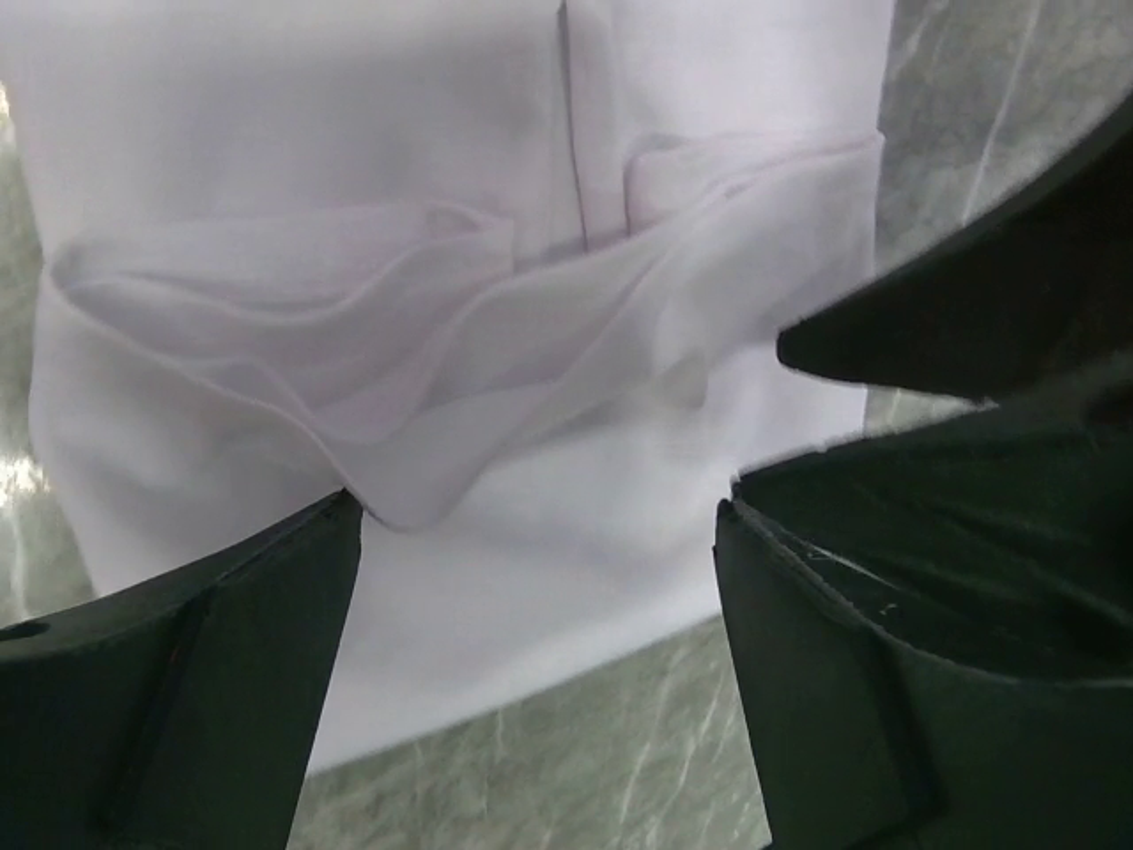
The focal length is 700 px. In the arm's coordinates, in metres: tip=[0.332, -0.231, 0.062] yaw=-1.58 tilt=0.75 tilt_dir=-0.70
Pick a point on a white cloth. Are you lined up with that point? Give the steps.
White cloth: at (466, 264)
Spot straight below the gripper: (474, 460)
Error right in the picture ≈ 0.002 m
Error up in the picture ≈ 0.049 m
Picture right, in the arm's axes = (cos(yaw), sin(yaw)) = (cos(-1.58), sin(-1.58)) = (-0.009, -1.000)
Picture up, in the arm's axes = (-sin(yaw), cos(yaw)) = (1.000, -0.009)
Move = error right · picture right + error up · picture up = 0.002 · (-0.009, -1.000) + 0.049 · (1.000, -0.009) = (0.049, -0.002) m
New position = tip + move = (0.332, -0.231) + (0.049, -0.002) = (0.381, -0.233) m
Distance to move = √(0.049² + (-0.002)²) = 0.049 m
Lined up (within 0.02 m)? 0.049 ≥ 0.02, so no
